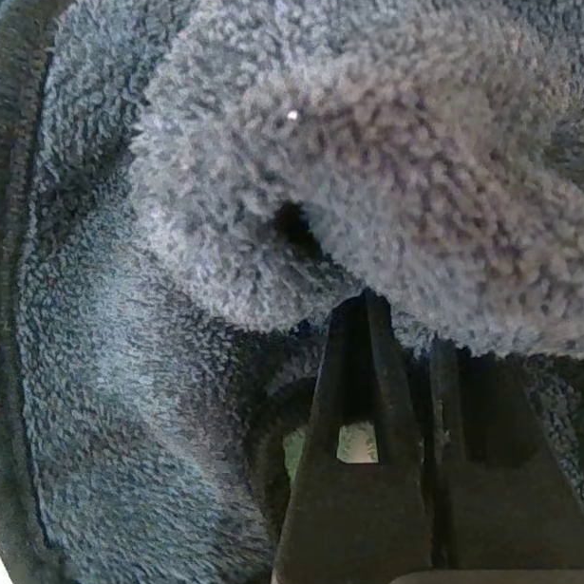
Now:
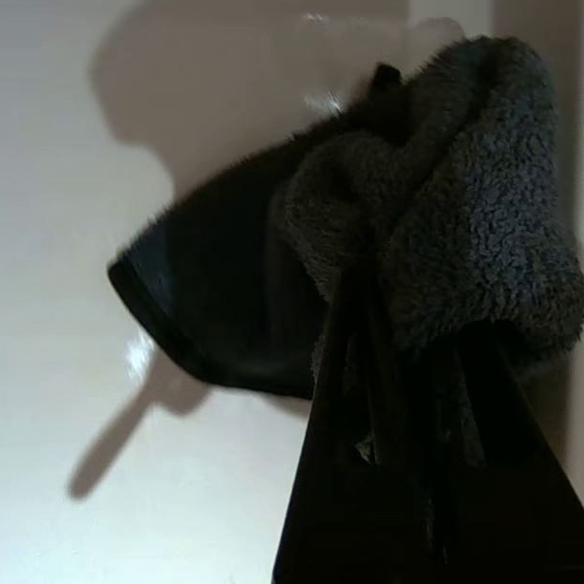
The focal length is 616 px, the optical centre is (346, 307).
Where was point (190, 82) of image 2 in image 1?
out of view
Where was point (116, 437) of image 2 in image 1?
out of view
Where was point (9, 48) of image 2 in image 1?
out of view
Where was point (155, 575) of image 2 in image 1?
out of view
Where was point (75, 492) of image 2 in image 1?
out of view
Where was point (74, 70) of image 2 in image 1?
out of view
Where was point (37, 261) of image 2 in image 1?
out of view
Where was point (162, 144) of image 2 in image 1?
out of view
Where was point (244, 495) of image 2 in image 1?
out of view
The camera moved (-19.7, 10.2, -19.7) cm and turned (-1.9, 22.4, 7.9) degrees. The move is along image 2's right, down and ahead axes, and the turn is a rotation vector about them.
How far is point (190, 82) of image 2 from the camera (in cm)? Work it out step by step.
Same point in image 1: out of view, so can't triangulate
Depth ≈ 21.5 cm
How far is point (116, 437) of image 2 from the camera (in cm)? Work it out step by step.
Same point in image 1: out of view, so can't triangulate
Depth ≈ 23.2 cm
